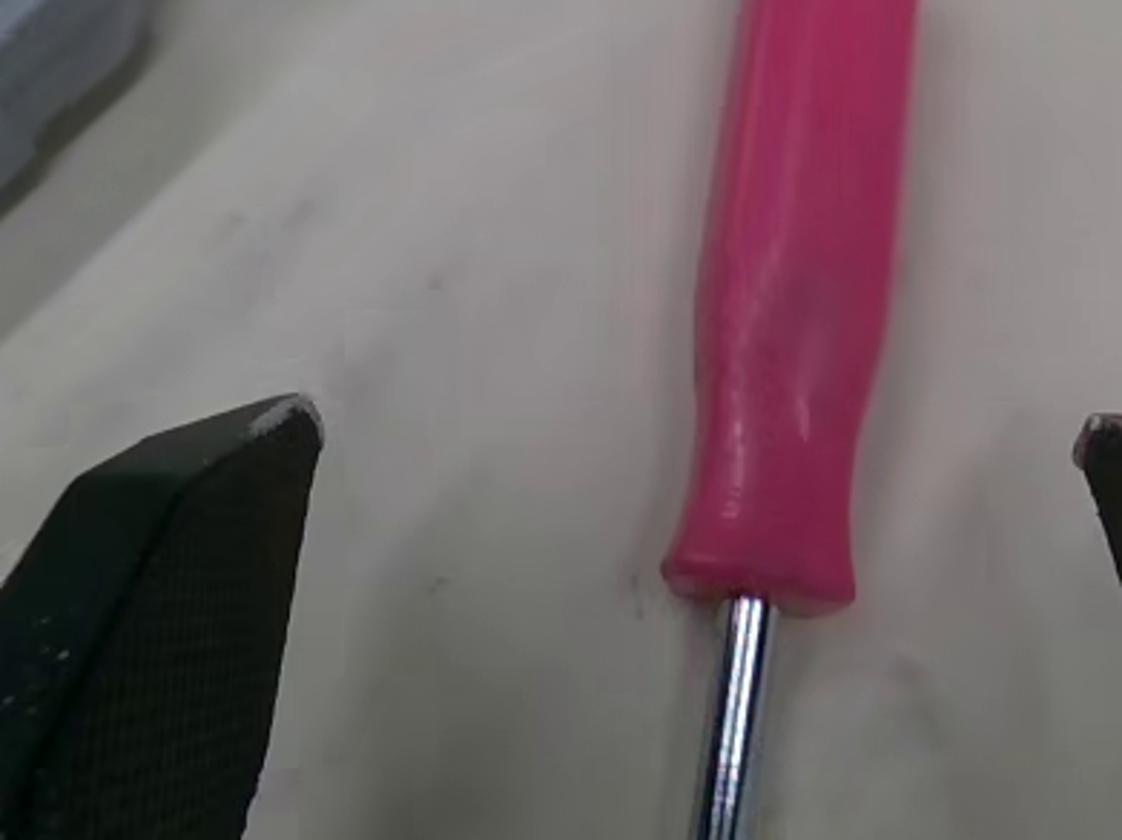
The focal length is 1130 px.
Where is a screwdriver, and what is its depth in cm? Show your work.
Pixel: (796, 276)
Edges: (696, 440), (852, 459)
Size in the image = √((852 − 696)² + (459 − 440)²) = 157 px
Actual size ≈ 1.5 cm
Distance from the camera = focal length × actual size ÷ size in the image = 1130 × 1.5 ÷ 157 = 10.8 cm
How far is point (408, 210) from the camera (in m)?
0.132
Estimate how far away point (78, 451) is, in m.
0.122
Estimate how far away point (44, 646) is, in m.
0.060
